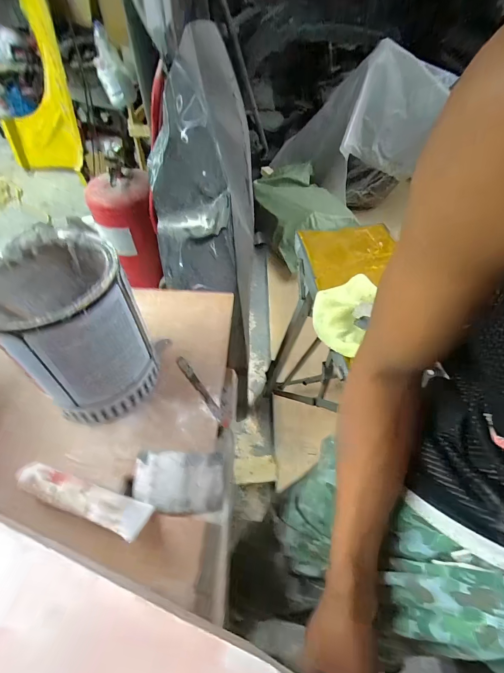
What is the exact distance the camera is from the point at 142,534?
38.4cm

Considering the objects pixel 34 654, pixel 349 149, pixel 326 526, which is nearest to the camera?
pixel 34 654

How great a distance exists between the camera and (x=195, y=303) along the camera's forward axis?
0.64m

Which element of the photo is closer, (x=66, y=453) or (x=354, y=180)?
(x=66, y=453)

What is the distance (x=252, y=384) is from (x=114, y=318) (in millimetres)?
1052

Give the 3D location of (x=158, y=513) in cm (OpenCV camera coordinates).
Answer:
(-11.2, 21.2, 40.3)

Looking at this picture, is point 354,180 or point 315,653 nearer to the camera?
point 315,653

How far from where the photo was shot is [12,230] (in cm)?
212.8

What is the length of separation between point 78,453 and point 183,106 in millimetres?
846

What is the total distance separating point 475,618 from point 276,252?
5.583 ft

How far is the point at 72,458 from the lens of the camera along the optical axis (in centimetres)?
44.9

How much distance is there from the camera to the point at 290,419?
121.1 centimetres

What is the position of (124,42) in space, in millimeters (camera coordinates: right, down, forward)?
(-662, -1520, 1740)

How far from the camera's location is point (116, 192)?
4.178ft

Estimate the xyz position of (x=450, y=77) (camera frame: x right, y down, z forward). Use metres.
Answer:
(1.014, -1.321, 1.718)

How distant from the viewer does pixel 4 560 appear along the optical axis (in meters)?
0.26

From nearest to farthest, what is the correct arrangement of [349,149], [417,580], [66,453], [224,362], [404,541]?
[417,580], [404,541], [66,453], [224,362], [349,149]

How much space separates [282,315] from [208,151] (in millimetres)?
755

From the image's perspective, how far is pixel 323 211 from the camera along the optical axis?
5.867 ft

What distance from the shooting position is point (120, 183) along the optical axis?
1.25 meters

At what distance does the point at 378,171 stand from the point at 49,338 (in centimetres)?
210.7

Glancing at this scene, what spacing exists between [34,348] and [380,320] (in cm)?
35.4

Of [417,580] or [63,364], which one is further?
[63,364]
